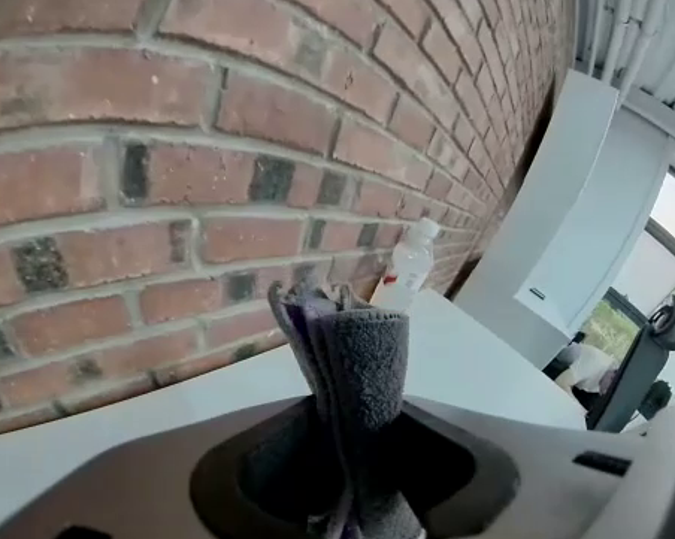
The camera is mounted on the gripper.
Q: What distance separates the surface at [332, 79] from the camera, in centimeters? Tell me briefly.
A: In camera coordinates, the surface at [332, 79] has a depth of 17.7 cm.
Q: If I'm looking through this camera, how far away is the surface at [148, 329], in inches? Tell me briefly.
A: The distance from the camera to the surface at [148, 329] is 7.1 in.
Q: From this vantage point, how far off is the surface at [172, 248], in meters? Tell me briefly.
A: Looking through the camera, the surface at [172, 248] is about 0.168 m away.
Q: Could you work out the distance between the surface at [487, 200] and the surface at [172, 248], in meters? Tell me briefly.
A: The distance from the surface at [487, 200] to the surface at [172, 248] is 0.981 m.
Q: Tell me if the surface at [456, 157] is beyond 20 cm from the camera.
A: Yes.
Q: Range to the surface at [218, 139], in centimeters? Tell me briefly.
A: The distance between the lens and the surface at [218, 139] is 15.1 cm.
